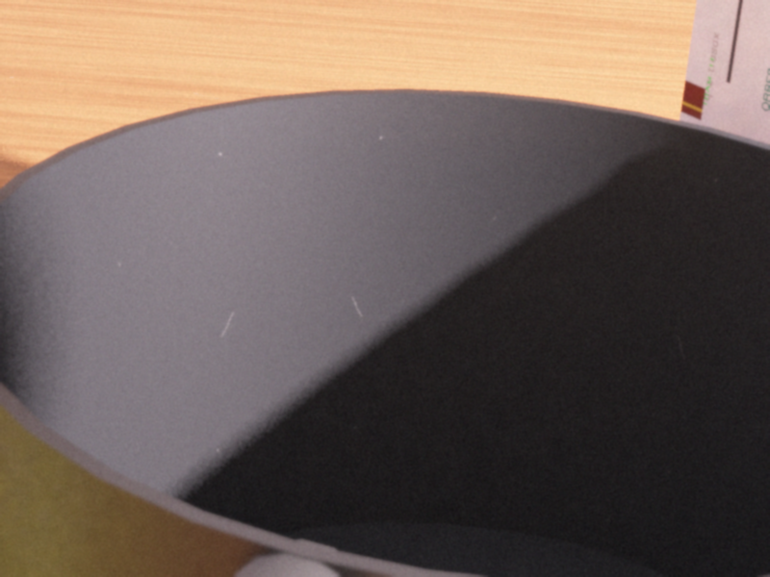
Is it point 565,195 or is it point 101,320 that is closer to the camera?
point 101,320

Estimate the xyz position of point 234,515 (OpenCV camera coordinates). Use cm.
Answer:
(-3.6, 5.4, 47.5)

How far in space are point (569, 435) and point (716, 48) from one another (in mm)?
100

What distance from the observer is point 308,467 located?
1.574 ft

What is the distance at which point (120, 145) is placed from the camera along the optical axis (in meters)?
0.413

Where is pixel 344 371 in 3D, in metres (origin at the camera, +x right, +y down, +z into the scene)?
(-0.010, 0.020, 0.472)

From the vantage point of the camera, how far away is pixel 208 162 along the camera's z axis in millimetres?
433

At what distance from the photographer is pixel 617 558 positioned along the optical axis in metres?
0.485

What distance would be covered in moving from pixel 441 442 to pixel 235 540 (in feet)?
0.682

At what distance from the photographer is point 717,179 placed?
1.446 feet

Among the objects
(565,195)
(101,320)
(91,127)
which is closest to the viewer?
(101,320)

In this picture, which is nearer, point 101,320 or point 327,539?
point 101,320

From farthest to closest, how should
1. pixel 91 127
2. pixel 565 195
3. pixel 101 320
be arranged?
pixel 91 127 > pixel 565 195 > pixel 101 320

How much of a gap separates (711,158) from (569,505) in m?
0.097

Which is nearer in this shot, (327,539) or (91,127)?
(327,539)

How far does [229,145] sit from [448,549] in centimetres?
11.7

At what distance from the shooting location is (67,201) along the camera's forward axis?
0.402m

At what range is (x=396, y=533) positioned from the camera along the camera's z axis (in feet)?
1.602

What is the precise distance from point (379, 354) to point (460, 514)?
4.9cm

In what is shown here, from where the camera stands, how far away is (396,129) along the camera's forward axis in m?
0.450

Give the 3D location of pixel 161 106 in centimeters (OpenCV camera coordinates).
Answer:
(-8.4, -6.8, 75.2)

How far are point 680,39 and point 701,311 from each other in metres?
0.437

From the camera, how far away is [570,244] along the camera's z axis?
46.0cm
